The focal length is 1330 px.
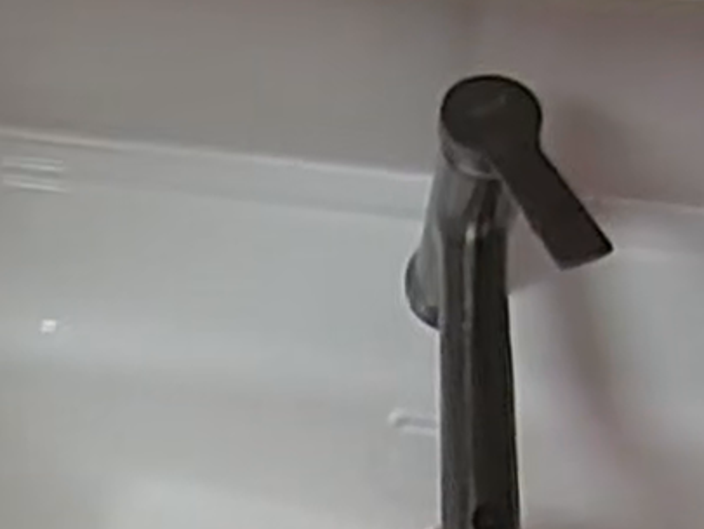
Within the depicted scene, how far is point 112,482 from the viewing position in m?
0.760

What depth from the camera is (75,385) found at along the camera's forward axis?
2.504 feet

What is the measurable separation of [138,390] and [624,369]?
279 mm

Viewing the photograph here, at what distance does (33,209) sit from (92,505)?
0.569 feet

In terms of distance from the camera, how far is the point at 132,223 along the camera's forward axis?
2.532 feet

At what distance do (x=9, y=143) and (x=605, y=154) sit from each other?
336 millimetres

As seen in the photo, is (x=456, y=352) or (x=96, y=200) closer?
(x=456, y=352)

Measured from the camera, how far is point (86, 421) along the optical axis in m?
0.763

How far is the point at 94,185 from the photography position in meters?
0.767

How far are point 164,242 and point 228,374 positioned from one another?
0.284 feet

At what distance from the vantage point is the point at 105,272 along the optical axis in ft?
2.526

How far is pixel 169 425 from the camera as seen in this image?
2.540 ft

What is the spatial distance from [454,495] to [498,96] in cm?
16.0

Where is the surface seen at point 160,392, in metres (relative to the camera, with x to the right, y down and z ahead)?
(-0.112, 0.075, 0.775)

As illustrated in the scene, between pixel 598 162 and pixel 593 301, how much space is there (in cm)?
7.2

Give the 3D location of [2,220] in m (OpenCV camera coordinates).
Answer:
(-0.202, -0.026, 0.757)

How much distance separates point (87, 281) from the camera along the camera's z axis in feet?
2.520

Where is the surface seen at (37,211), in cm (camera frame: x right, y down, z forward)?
(-18.3, -3.1, 76.0)

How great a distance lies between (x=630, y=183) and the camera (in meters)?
0.698

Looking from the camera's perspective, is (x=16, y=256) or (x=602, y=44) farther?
(x=16, y=256)

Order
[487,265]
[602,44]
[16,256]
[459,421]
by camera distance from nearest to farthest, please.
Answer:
[459,421], [487,265], [602,44], [16,256]

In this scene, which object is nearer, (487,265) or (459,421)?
(459,421)

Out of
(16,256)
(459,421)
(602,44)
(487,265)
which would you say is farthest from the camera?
(16,256)
